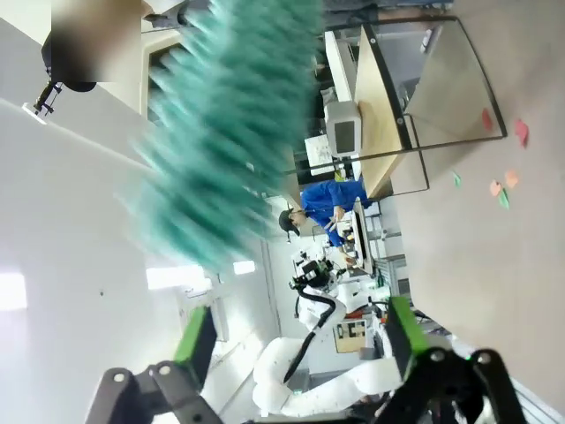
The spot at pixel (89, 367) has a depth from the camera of 1.59 meters.
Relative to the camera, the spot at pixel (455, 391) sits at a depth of 0.08 meters.
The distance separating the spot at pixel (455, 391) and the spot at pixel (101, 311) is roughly 2.29 meters.
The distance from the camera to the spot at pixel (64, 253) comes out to 1.67 meters.
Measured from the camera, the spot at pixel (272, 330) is 5.05 meters away.
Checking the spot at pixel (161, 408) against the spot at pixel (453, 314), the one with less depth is the spot at pixel (161, 408).
